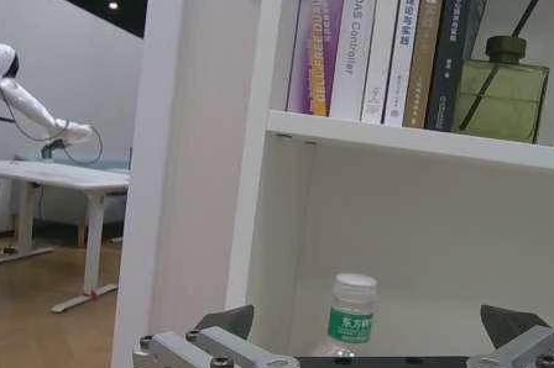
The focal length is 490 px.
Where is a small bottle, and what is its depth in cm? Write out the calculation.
Position in the image: (350, 319)
Endpoints: (330, 312), (371, 325)
Apparent size = √((371 − 330)² + (325 − 312)²) = 43 px
Physical size ≈ 4.0 cm
Depth = focal length × physical size ÷ apparent size = 490 × 4.0 ÷ 43 = 45.6 cm
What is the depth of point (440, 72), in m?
0.45
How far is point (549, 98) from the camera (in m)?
0.61
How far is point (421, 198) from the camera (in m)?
0.64
